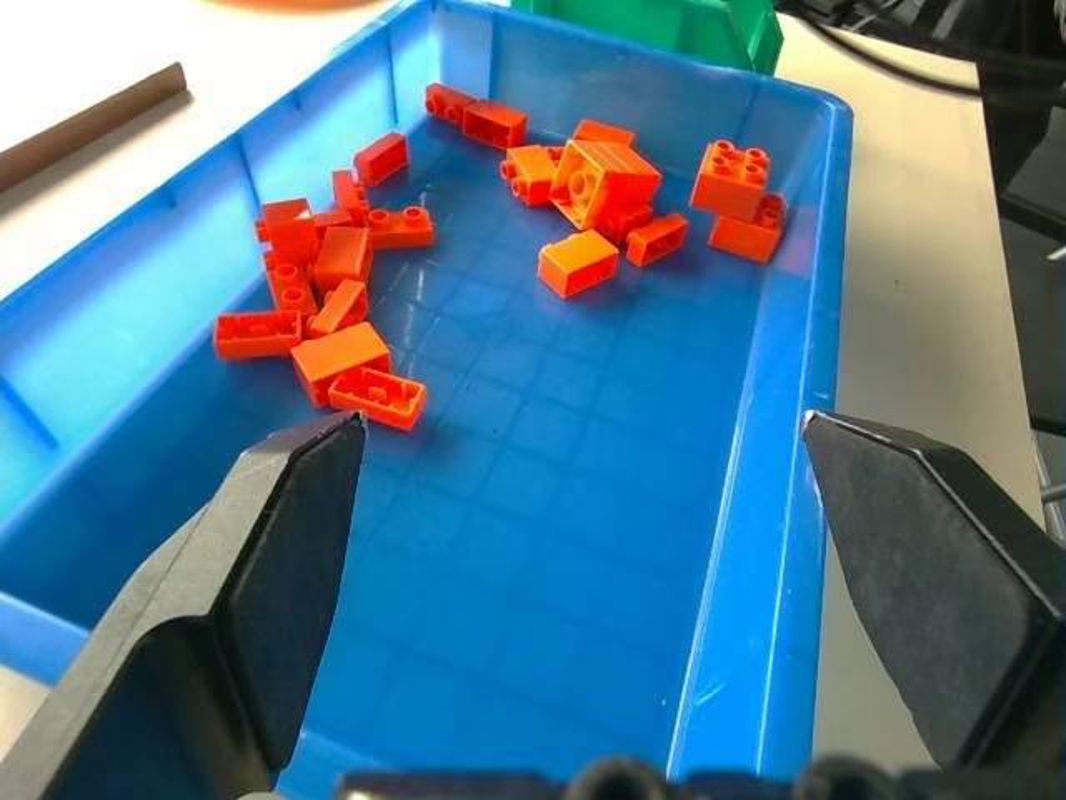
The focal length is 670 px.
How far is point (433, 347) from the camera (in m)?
0.253
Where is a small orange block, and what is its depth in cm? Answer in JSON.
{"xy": [578, 262], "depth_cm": 27.3}
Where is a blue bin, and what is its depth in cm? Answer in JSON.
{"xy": [583, 570], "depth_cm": 20.1}
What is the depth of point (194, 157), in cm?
21.9
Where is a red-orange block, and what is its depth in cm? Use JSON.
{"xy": [260, 334], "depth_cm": 23.2}
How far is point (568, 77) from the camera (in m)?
0.343
